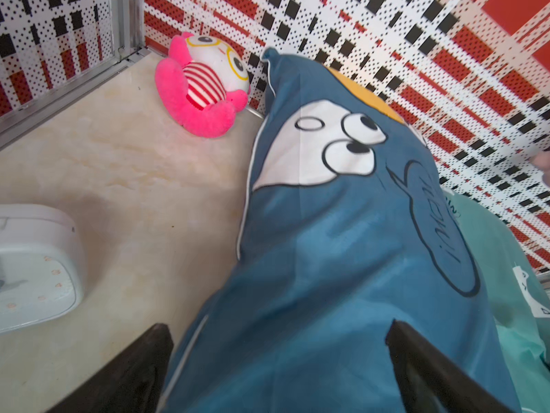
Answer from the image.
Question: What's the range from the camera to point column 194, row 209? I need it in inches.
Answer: 12.1 inches.

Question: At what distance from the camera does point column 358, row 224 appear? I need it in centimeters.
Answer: 19.2 centimeters.

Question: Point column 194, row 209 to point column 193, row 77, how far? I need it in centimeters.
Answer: 18.1 centimeters.

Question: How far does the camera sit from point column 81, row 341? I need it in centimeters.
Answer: 19.9 centimeters.

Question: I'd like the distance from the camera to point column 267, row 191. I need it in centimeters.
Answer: 21.3 centimeters.

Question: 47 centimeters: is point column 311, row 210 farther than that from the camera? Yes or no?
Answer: No.

